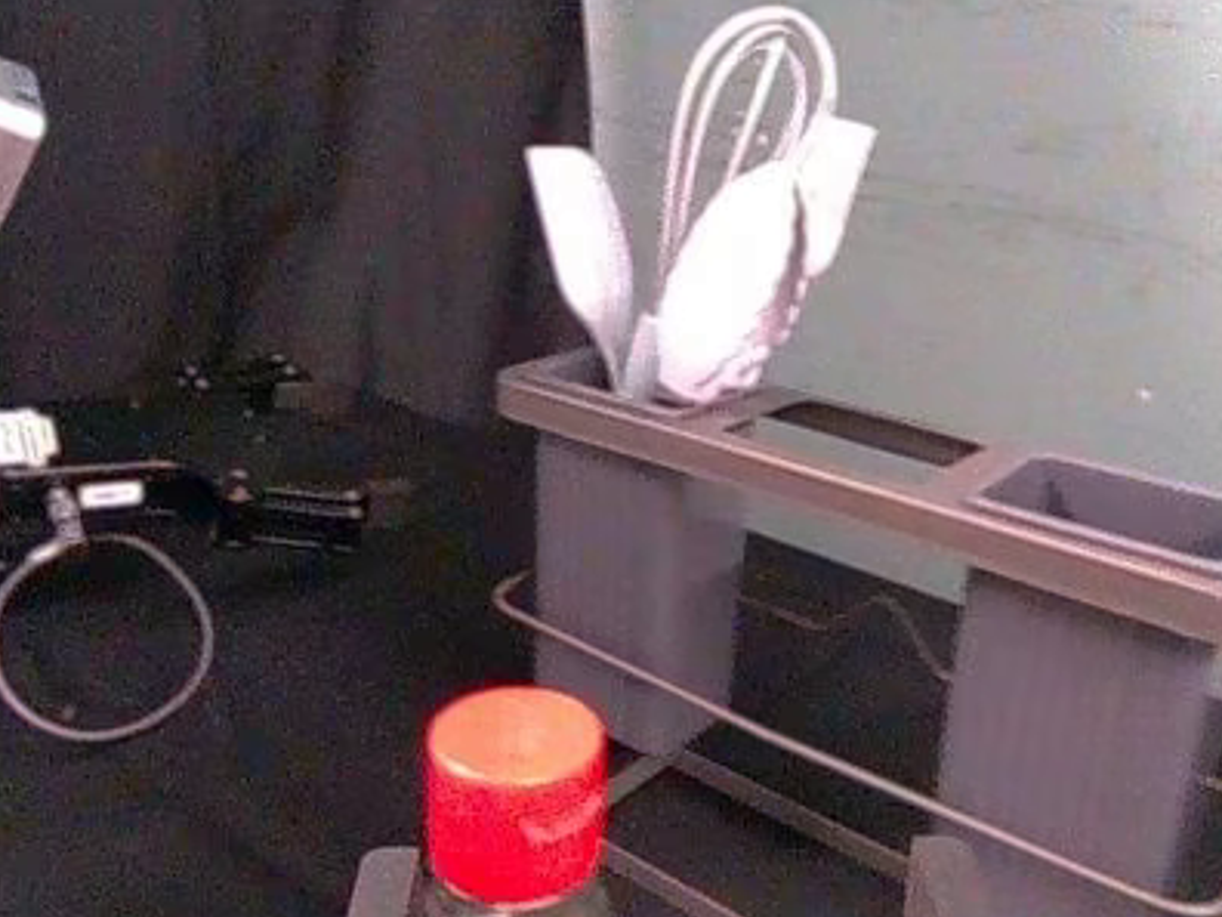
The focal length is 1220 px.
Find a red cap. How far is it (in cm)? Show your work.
Pixel: (516, 801)
Edge pixels: (516, 686), (516, 903)
Apparent span = 903 - 686 = 217 px
Real span ≈ 3.6 cm
Depth = focal length * real span / apparent span = 1220 * 3.6 / 217 = 20.2 cm
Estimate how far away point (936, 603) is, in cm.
61.0
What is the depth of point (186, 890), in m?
0.401
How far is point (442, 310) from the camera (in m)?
1.053
